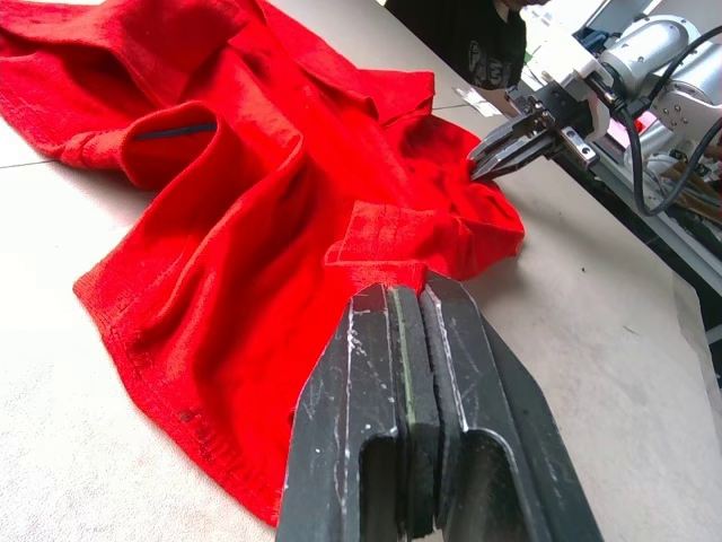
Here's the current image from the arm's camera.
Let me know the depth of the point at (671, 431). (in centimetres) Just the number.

30.7

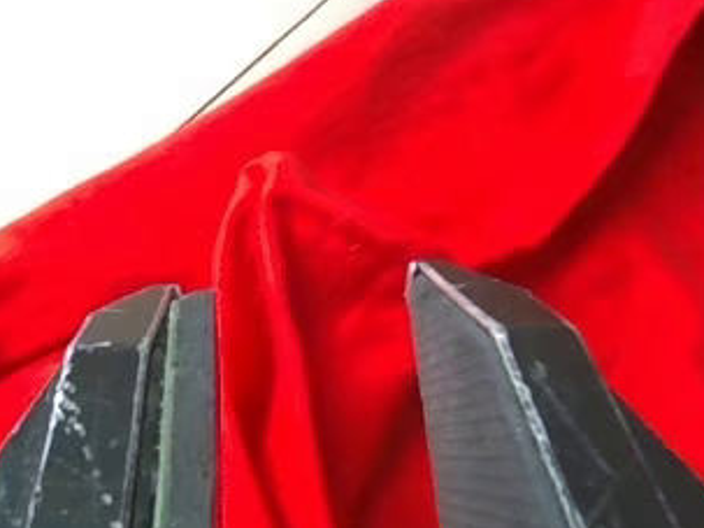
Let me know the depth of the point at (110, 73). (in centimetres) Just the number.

19.9

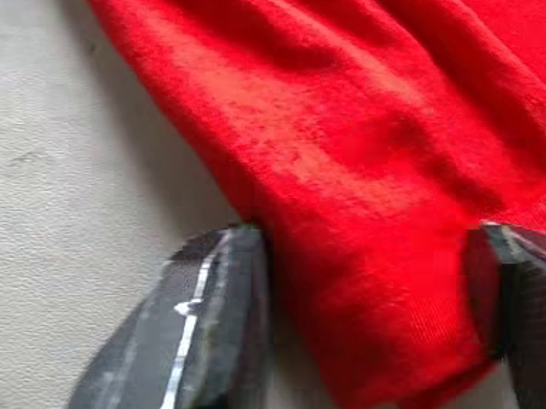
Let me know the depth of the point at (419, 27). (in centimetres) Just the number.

11.1

